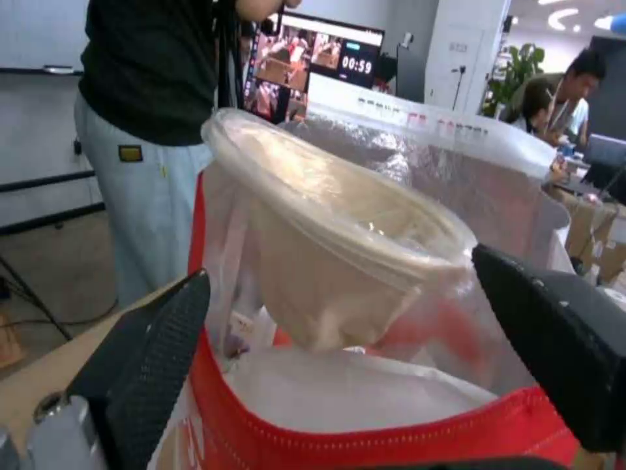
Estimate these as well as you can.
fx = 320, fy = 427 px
range to the surface at x=66, y=232 = 2.06 m
est. distance the surface at x=64, y=224 to the surface at x=24, y=313 = 0.76 m
the surface at x=24, y=313 vs the surface at x=98, y=113 nearer camera = The surface at x=98, y=113
relative depth the surface at x=64, y=224 wrt the surface at x=26, y=340 = 0.72 m
